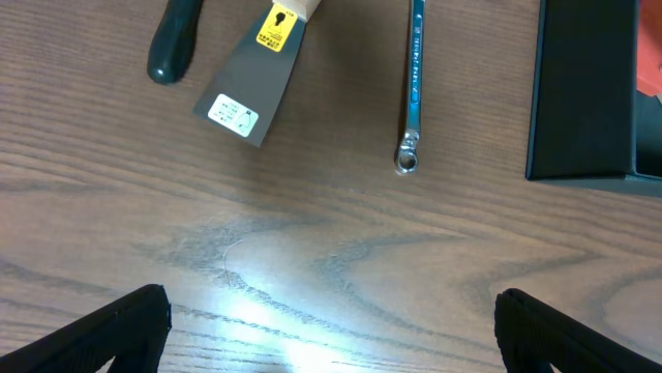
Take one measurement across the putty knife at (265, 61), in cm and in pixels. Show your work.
True size ≈ 4.0 cm
Edges: (236, 47), (290, 74)
Size in the image = √((290 - 236)² + (74 - 47)²) = 60 px
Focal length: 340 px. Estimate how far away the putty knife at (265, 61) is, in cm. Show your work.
Depth = focal length × true size / size in the image = 340 × 4.0 / 60 = 22.7 cm
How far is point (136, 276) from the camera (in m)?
0.223
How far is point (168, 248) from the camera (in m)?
0.225
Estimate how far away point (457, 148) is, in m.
0.250
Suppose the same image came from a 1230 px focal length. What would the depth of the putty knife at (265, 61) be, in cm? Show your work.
Depth = focal length × true size / size in the image = 1230 × 4.0 / 60 = 82.0 cm
